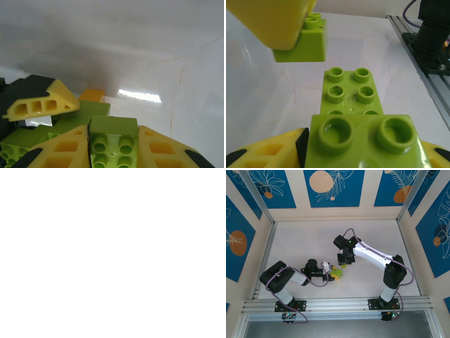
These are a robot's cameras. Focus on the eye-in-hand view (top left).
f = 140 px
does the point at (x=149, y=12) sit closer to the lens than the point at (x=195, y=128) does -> yes
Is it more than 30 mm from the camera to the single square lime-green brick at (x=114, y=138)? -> yes
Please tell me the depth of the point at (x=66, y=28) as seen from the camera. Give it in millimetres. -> 189 mm
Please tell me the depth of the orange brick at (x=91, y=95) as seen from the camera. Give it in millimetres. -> 203 mm
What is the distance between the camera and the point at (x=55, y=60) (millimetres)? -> 211 mm
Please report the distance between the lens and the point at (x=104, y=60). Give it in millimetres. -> 198 mm
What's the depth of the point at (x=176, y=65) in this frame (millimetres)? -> 185 mm
